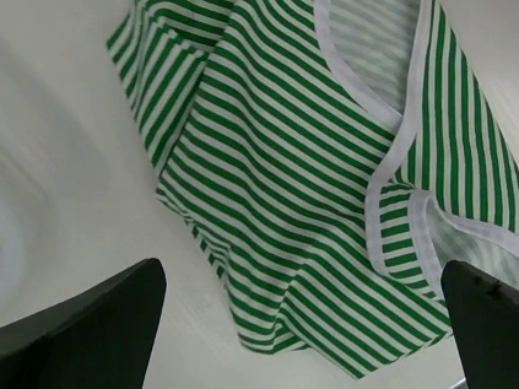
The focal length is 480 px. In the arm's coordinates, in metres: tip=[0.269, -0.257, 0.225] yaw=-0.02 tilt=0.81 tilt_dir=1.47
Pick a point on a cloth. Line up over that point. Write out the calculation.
Cloth: pixel (315, 166)
Where the gripper would land: (289, 227)
Offset right in the picture ≈ 0.019 m
Offset up in the picture ≈ 0.041 m
Picture right, in the arm's axes = (cos(yaw), sin(yaw)) = (cos(-0.02), sin(-0.02)) = (1.000, -0.020)
Picture up, in the arm's axes = (-sin(yaw), cos(yaw)) = (0.020, 1.000)
Move = offset right * picture right + offset up * picture up = 0.019 * (1.000, -0.020) + 0.041 * (0.020, 1.000) = (0.020, 0.041) m
Goal = tip + move = (0.269, -0.257) + (0.020, 0.041) = (0.289, -0.216) m
Length of the move = sqrt(0.020^2 + 0.041^2) = 0.046 m
Lined up before the move (within 0.02 m)? 0.046 >= 0.02, so no
